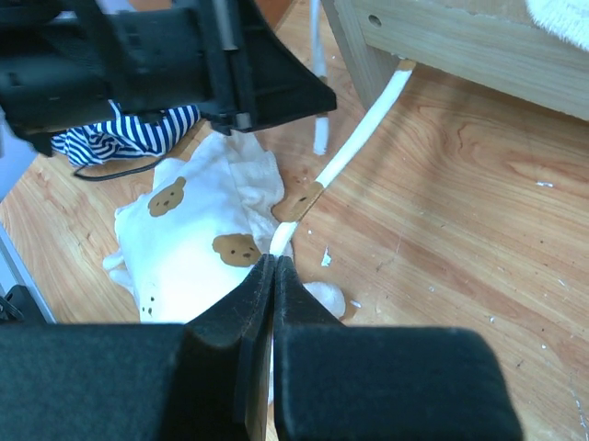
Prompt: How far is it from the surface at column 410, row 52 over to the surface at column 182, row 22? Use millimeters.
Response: 139 millimeters

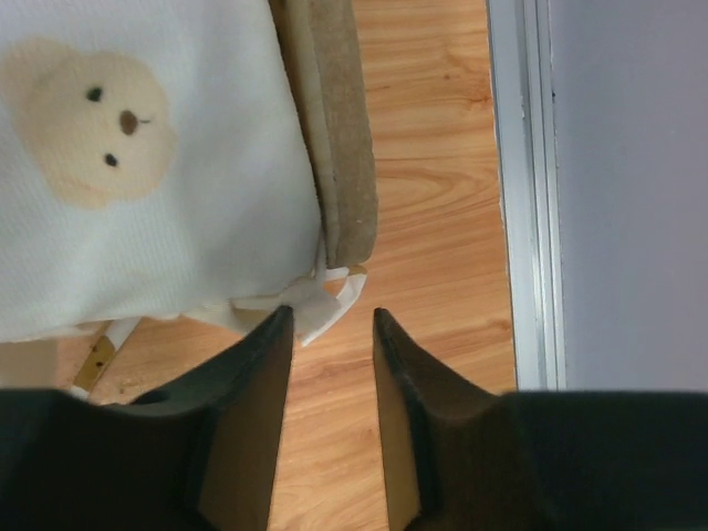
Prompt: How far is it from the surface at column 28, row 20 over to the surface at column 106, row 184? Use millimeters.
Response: 34 millimeters

